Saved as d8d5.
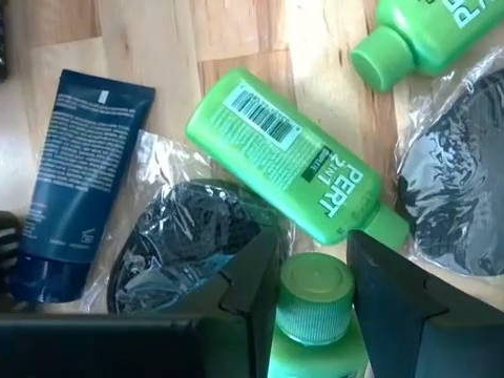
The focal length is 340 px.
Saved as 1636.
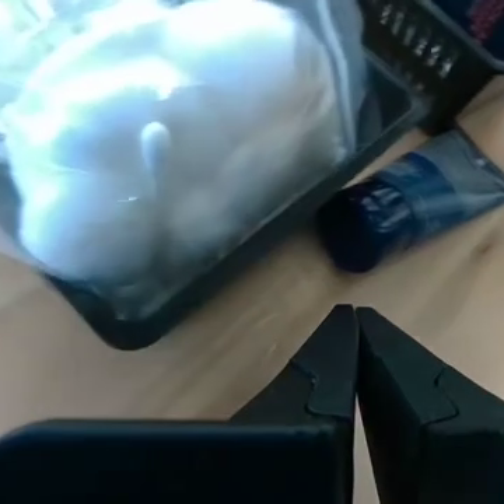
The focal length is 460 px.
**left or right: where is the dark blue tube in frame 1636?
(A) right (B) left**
A

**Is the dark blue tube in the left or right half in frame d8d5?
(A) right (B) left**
B

